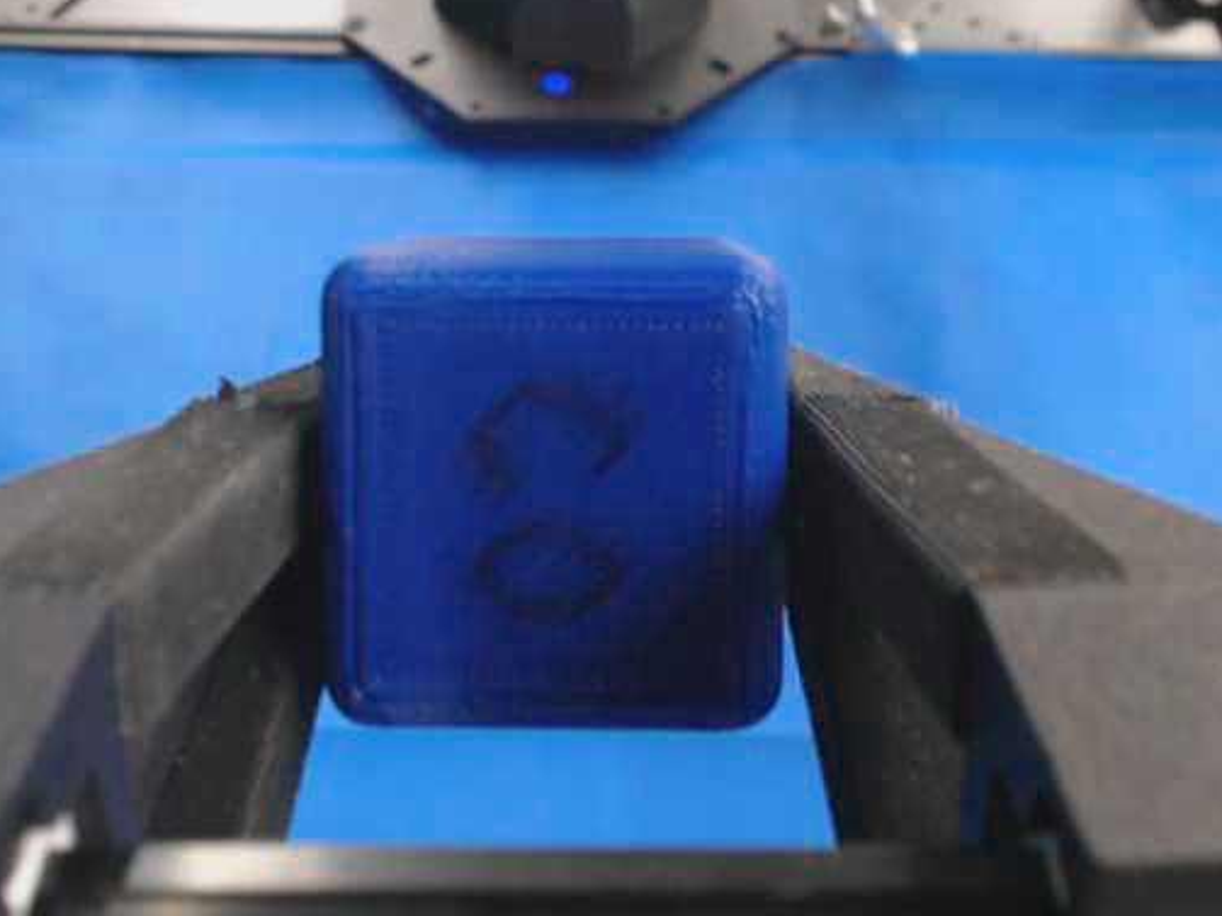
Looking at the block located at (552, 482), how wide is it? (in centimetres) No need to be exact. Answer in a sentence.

The breadth of the block located at (552, 482) is about 4 centimetres.

